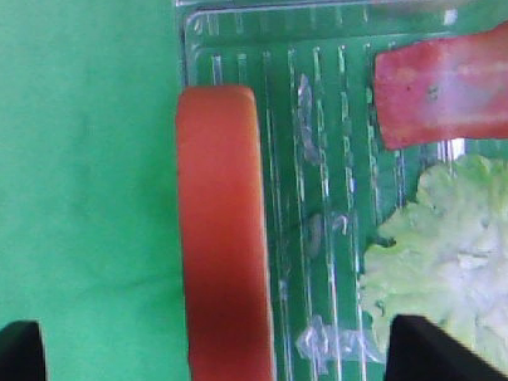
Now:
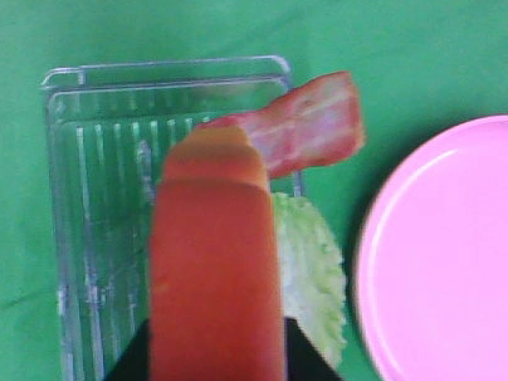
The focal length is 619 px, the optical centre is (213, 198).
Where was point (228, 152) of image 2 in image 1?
moved
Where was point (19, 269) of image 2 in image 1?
[139, 240]
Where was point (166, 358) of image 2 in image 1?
moved
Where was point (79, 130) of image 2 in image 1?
[217, 58]
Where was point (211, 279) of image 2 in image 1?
moved
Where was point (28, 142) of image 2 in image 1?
[153, 74]
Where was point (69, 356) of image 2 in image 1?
hidden
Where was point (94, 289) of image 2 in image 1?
hidden
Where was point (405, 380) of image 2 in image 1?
out of view
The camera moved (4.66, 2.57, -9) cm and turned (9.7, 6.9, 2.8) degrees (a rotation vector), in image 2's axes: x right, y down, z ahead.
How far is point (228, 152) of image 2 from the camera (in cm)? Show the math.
Same point in image 1: it moved, so can't triangulate
Depth ≈ 10.6 cm
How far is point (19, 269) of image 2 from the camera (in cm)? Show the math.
Same point in image 1: (139, 240)
Lens distortion: small
With the camera's turn undone = (139, 240) rotated by (-9.7, -6.9, -2.8) degrees = (64, 355)
Shift in y = 355 − 269 = 86 px
Pixels from centre = 355 − 198 = 157 px
Depth = (focal length × move down − pixels from centre × move ahead) ÷ shift = (619 × 2.57 − 157 × (-9)) ÷ 86 = (1590.83 − (-1413)) ÷ 86 = 3003.83 ÷ 86 = 34.9 cm
